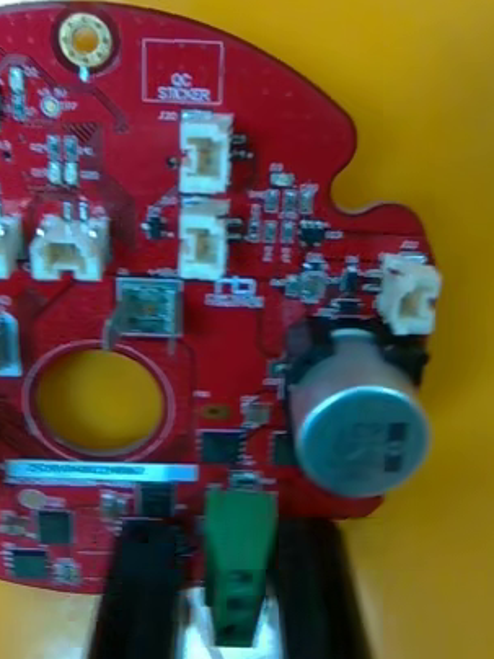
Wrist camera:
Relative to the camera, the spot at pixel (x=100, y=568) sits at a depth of 104 mm.
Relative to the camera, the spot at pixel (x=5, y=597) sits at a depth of 111 mm.
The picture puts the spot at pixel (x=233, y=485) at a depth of 99 mm.
